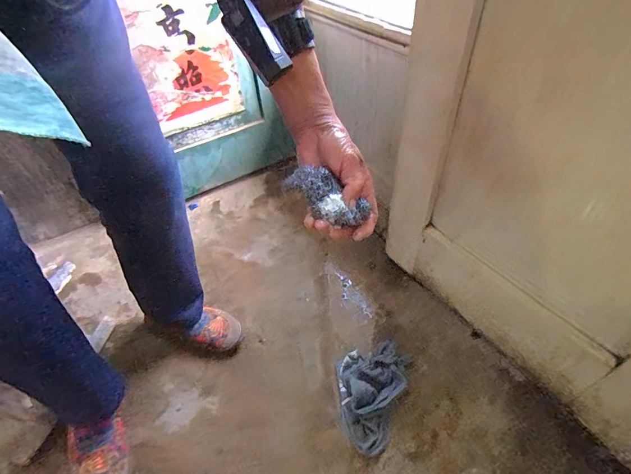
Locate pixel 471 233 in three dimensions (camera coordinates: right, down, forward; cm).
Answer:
(28.0, -0.7, 62.9)

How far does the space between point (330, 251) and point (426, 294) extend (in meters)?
0.256

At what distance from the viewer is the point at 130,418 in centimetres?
65.0

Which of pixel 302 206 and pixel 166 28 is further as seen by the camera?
pixel 302 206

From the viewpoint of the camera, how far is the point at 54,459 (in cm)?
60.0

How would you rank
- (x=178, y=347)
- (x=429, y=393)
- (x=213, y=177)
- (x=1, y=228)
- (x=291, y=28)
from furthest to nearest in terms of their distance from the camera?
(x=213, y=177)
(x=178, y=347)
(x=429, y=393)
(x=1, y=228)
(x=291, y=28)

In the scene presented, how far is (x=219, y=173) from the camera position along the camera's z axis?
1045 mm

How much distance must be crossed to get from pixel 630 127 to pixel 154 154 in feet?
1.895

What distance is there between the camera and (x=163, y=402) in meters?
0.664

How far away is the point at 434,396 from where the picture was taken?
65.2 centimetres

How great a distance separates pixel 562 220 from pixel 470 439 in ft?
1.295

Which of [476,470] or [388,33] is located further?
[388,33]

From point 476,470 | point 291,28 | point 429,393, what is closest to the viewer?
point 291,28

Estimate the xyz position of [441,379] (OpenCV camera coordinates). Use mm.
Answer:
(240, 272, 669)

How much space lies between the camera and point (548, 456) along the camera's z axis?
0.572 m

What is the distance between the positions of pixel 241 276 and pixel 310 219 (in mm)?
558

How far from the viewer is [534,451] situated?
0.581 m

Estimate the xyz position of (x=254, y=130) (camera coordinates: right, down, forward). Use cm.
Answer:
(-17.8, -31.2, 103.1)

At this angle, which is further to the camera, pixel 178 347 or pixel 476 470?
pixel 178 347

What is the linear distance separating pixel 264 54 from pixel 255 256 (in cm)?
64.0

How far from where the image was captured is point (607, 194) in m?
0.441

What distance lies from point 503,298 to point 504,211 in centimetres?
16.0

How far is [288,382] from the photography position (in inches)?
26.72
